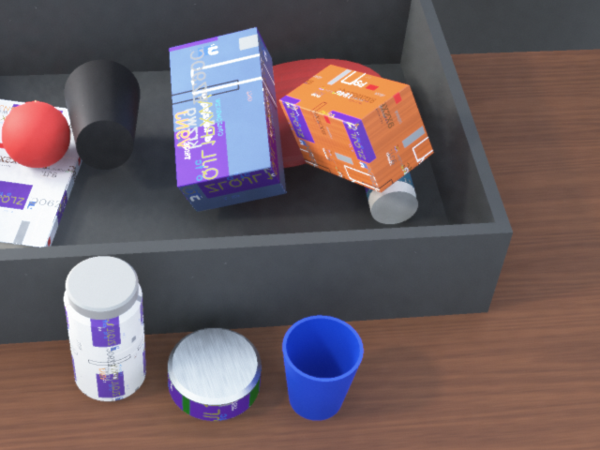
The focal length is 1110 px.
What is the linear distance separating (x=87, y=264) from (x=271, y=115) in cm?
28.3

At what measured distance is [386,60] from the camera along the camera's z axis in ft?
4.472

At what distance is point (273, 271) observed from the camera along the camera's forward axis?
40.33 inches

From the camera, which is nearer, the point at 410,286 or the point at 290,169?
the point at 410,286

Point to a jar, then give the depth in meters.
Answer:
(106, 327), 0.929 meters

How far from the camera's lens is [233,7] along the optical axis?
127.3 cm

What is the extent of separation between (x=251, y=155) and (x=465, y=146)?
215 mm

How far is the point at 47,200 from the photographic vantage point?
115.2 centimetres

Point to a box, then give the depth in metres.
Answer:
(357,127), 1.008 metres

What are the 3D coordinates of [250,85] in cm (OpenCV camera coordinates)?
(-5.0, -14.1, 112.5)

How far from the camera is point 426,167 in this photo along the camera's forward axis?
4.097ft

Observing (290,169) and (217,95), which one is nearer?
(217,95)

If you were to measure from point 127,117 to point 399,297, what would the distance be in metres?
0.331

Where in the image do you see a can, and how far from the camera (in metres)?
[214,374], 1.002 metres

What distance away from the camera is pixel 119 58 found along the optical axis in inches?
51.40

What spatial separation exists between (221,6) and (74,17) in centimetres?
16.6

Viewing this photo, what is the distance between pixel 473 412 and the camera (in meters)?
1.036

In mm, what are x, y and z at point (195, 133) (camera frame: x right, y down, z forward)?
(-105, -92, 1118)

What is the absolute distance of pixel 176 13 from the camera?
126.9cm
